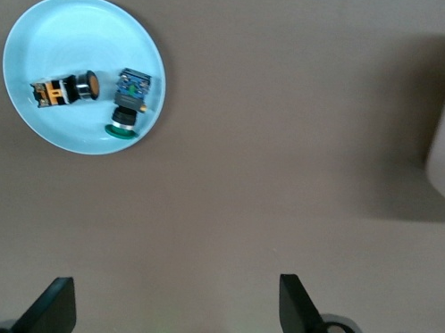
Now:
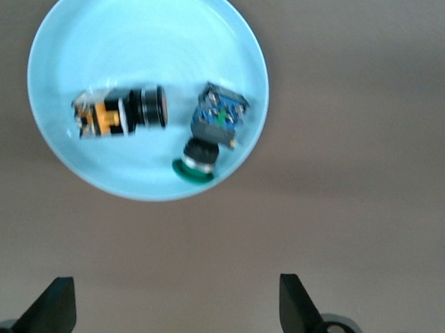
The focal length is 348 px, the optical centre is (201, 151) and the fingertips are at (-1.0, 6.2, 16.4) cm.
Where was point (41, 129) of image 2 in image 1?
[14, 104]
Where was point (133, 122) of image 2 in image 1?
[73, 96]
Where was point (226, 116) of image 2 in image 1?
[135, 89]
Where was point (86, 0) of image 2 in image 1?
[38, 18]
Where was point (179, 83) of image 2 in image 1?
[106, 70]
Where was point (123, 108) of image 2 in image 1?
[63, 85]
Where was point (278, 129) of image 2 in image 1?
[180, 101]
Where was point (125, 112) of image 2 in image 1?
[65, 87]
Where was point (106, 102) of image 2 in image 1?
[52, 81]
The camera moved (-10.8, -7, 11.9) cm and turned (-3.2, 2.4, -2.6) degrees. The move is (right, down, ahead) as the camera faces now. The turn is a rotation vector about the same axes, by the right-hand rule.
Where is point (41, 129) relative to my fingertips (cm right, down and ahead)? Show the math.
In image 1: (14, 104)
Lens distortion: small
With the camera's turn undone = (14, 104) rotated by (3.2, -2.4, 2.6) degrees = (-4, 74)
Disparity in y = 74 − 129 = -55 px
Pixels from centre = 74 − 151 = -77 px
Depth = (focal length × move down − pixels from centre × move ahead) ÷ disparity = (348 × (-7) − (-77) × 11.9) ÷ (-55) = (-2436 − (-916.3)) ÷ (-55) = -1519.7 ÷ (-55) = 27.6 cm
Right of the camera = (x − centre x) × depth ÷ focal length = (41 − 201) × 27.6 ÷ 348 = -12.7 cm
Down from the camera = (y − centre y) × depth ÷ focal length = (129 − 151) × 27.6 ÷ 348 = -1.7 cm
Offset = (right, down, depth) − fingertips = (-12.7, -1.7, 27.6) − (-1.0, 6.2, 16.4) = (-11.7, -7.9, 11.2) cm
Between the fingers? no
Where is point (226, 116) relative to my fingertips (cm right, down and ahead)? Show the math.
In image 1: (135, 89)
Lens distortion: small
With the camera's turn undone = (135, 89) rotated by (3.2, -2.4, 2.6) degrees = (122, 65)
Disparity in x = 122 − 226 = -104 px
Pixels from centre = 122 − 201 = -79 px
Depth = (focal length × move right − pixels from centre × move ahead) ÷ disparity = (348 × (-10.8) − (-79) × 11.9) ÷ (-104) = (-3758.4 − (-940.1)) ÷ (-104) = -2818.3 ÷ (-104) = 27.1 cm
Right of the camera = (x − centre x) × depth ÷ focal length = (226 − 201) × 27.1 ÷ 348 = 1.9 cm
Down from the camera = (y − centre y) × depth ÷ focal length = (116 − 151) × 27.1 ÷ 348 = -2.7 cm
Offset = (right, down, depth) − fingertips = (1.9, -2.7, 27.1) − (-1.0, 6.2, 16.4) = (2.9, -8.9, 10.7) cm
Between the fingers? no
